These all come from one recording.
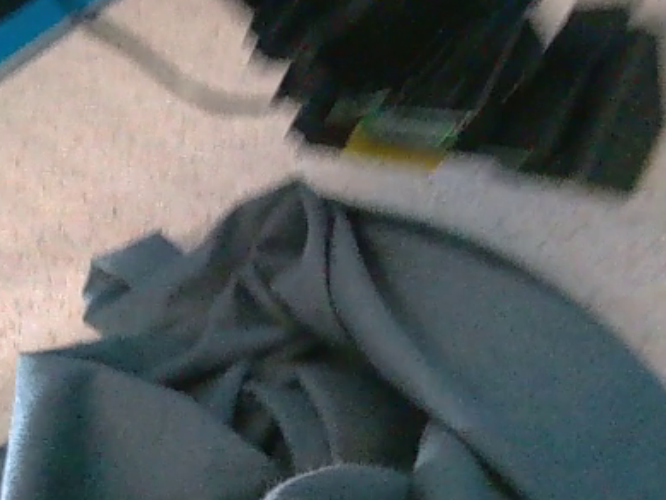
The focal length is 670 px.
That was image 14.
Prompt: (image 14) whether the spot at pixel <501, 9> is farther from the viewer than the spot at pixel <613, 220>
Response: nope

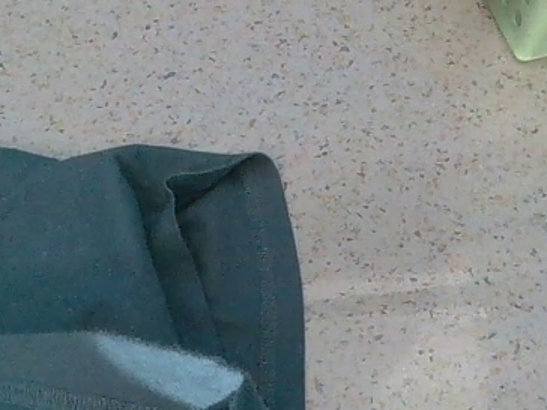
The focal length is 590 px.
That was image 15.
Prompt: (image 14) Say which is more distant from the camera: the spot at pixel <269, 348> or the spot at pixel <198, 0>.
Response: the spot at pixel <198, 0>

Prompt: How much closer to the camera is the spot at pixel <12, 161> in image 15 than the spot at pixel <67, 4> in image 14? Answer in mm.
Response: 318 millimeters

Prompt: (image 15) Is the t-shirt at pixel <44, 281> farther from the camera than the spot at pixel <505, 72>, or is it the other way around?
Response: the spot at pixel <505, 72>

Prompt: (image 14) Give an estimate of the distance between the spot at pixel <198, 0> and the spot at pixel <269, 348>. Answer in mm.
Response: 374 millimeters

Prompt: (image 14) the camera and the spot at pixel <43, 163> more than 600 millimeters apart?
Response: nope

